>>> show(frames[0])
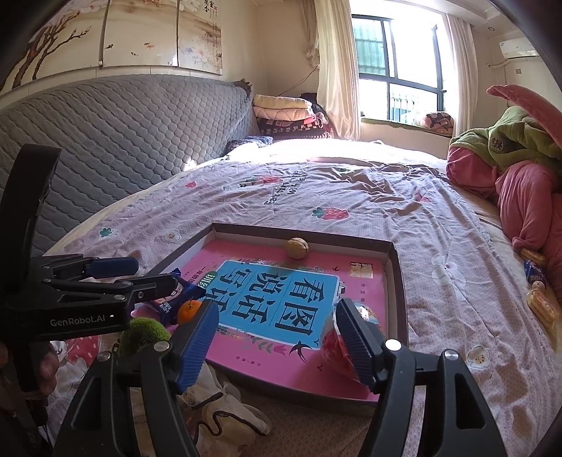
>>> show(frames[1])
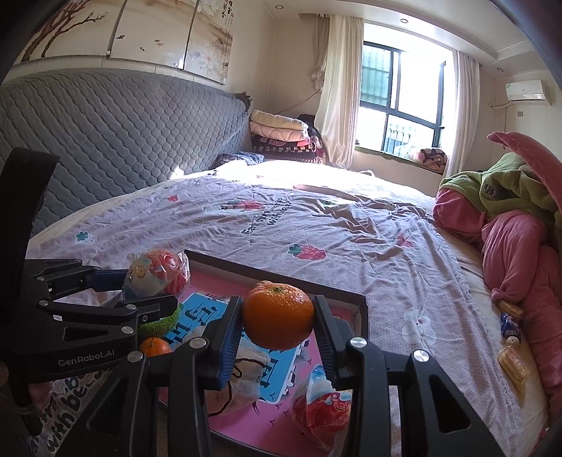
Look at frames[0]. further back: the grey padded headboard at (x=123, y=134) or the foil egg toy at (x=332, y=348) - The grey padded headboard
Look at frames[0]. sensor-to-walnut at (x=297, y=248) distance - 300 millimetres
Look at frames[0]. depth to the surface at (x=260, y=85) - 2082 millimetres
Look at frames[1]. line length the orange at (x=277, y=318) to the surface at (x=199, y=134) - 1300 millimetres
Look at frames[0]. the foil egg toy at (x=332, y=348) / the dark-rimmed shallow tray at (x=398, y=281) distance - 131 millimetres
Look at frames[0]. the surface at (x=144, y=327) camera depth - 149 millimetres
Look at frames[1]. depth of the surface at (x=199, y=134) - 1092 millimetres
